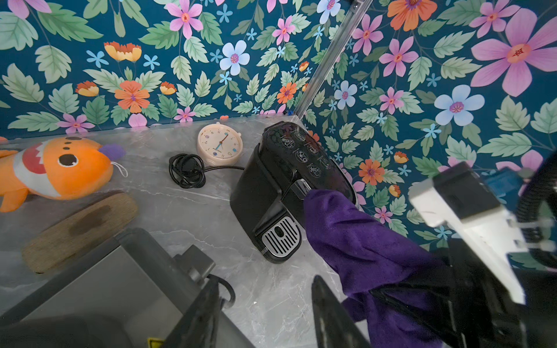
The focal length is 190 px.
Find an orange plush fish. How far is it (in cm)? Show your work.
Position in the image: (60, 169)
Opposite edges: (47, 141), (58, 199)
Size in the image = sqrt((58 - 47)^2 + (199 - 141)^2) = 59 px
Physical size: about 9.5 cm
Depth = focal length * physical size / size in the image = 190 * 9.5 / 59 = 30.6 cm
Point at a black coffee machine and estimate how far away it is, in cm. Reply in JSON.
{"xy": [280, 169], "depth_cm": 32.1}
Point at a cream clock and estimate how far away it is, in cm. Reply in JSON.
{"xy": [220, 144], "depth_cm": 54.6}
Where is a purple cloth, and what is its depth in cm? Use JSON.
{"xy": [362, 241], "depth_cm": 20.3}
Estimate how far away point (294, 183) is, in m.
0.31
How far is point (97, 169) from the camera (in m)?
0.35
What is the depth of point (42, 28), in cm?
32.0
